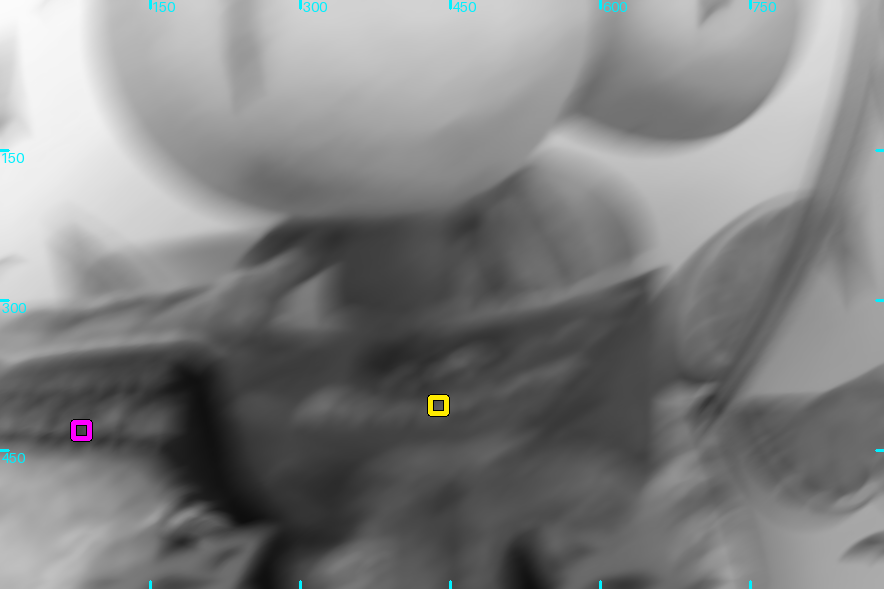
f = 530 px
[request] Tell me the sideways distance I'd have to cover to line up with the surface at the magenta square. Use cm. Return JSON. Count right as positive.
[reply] {"right_cm": -11.7}
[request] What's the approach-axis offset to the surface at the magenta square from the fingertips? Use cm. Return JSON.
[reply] {"value_cm": 6.6}
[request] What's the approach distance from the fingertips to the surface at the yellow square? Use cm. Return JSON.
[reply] {"value_cm": 6.2}
